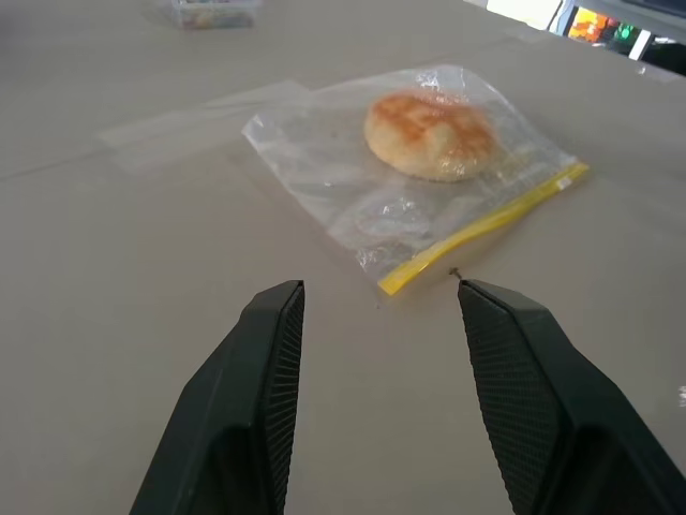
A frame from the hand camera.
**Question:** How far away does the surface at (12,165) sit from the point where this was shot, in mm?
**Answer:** Approx. 239mm

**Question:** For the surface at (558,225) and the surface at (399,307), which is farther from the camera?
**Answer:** The surface at (558,225)

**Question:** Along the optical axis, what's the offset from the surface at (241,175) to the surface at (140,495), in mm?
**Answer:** Approx. -206mm

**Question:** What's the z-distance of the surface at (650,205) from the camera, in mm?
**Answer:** Approx. 290mm

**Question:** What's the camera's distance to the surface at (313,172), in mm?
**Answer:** Approx. 272mm

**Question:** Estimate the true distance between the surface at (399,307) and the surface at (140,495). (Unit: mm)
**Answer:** Approx. 152mm

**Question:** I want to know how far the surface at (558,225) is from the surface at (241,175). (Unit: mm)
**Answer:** Approx. 198mm

